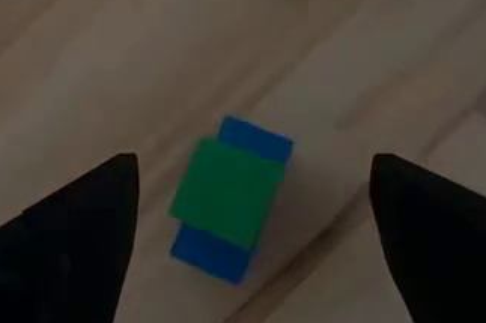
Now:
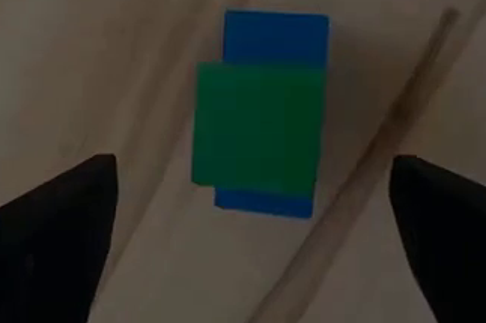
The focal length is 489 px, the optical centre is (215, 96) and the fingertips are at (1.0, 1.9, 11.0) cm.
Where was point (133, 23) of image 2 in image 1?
[150, 109]
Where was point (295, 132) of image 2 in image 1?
[254, 199]
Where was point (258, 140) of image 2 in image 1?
[229, 195]
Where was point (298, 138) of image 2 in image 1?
[255, 204]
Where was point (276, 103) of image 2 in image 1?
[247, 175]
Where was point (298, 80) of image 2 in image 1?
[265, 165]
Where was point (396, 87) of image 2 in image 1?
[327, 219]
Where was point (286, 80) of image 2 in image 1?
[257, 162]
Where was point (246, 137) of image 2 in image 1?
[221, 190]
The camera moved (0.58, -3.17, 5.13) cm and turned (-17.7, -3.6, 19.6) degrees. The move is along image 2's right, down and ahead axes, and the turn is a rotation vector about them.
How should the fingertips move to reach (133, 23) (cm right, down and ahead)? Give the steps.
Match in image 1: (150, 109)
Lens distortion: small
Without the rotation = (150, 109) rotated by (17.7, 3.6, -19.6) degrees = (161, -26)
Shift in y = -26 - 23 = -49 px
Pixels from centre = -26 - 96 = -122 px
Depth = (focal length · move down - pixels from centre · move ahead) / shift = (489 · (-3.17) - (-122) · 5.13) / (-49) = (-1550.13 - (-625.86)) / (-49) = -924.27 / (-49) = 18.9 cm
Right of the camera = (x - centre x) · depth / focal length = (133 - 215) · 18.9 / 489 = -3.2 cm
Down from the camera = (y - centre y) · depth / focal length = (23 - 96) · 18.9 / 489 = -2.8 cm
From the fingertips = (right, down, depth) - fingertips = (-3.2, -2.8, 18.9) - (1.0, 1.9, 11.0) = (-4.2, -4.7, 7.9) cm
Would the fingertips close on that exact spot? no
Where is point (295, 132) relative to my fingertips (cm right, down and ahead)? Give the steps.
Match in image 1: (254, 199)
Lens distortion: small
Without the rotation = (254, 199) rotated by (17.7, 3.6, -19.6) degrees = (291, 25)
Shift in y = 25 - 132 = -107 px
Pixels from centre = 25 - 96 = -71 px
Depth = (focal length · move down - pixels from centre · move ahead) / shift = (489 · (-3.17) - (-71) · 5.13) / (-107) = (-1550.13 - (-364.23)) / (-107) = -1185.9 / (-107) = 11.1 cm
Right of the camera = (x - centre x) · depth / focal length = (295 - 215) · 11.1 / 489 = 1.8 cm
Down from the camera = (y - centre y) · depth / focal length = (132 - 96) · 11.1 / 489 = 0.8 cm
From the fingertips = (right, down, depth) - fingertips = (1.8, 0.8, 11.1) - (1.0, 1.9, 11.0) = (0.8, -1.1, 0.1) cm
Would the fingertips close on that exact spot? maybe
